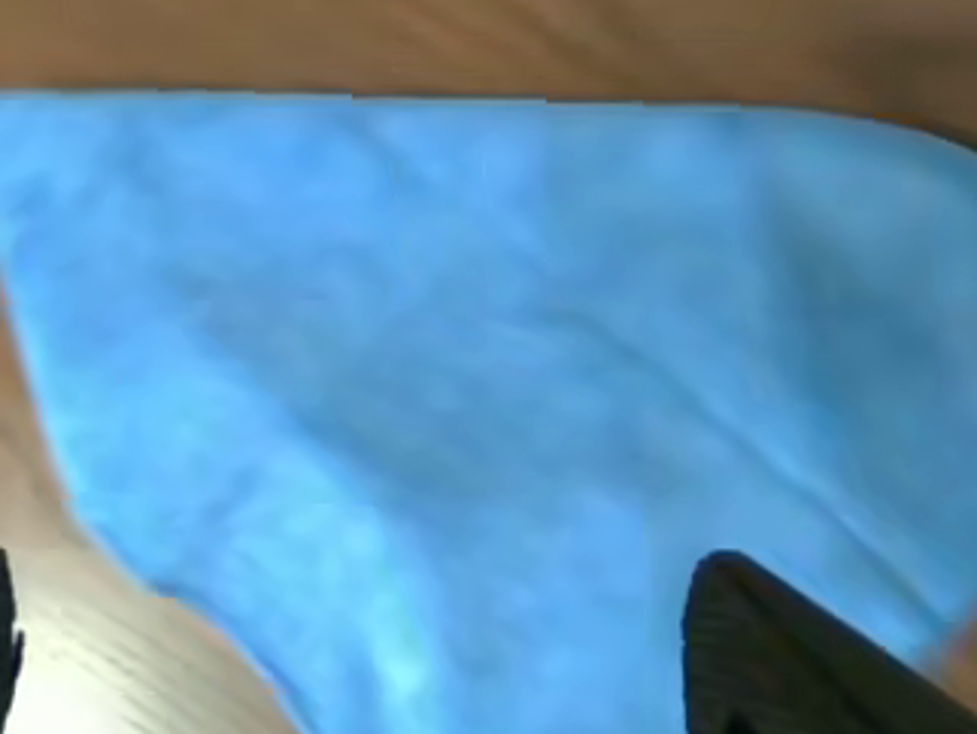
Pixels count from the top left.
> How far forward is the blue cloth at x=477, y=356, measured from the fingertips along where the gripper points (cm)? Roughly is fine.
~18 centimeters.
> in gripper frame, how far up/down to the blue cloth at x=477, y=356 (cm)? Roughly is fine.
Down by 7 centimeters.
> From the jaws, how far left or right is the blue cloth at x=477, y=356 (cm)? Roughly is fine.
Right by 4 centimeters.
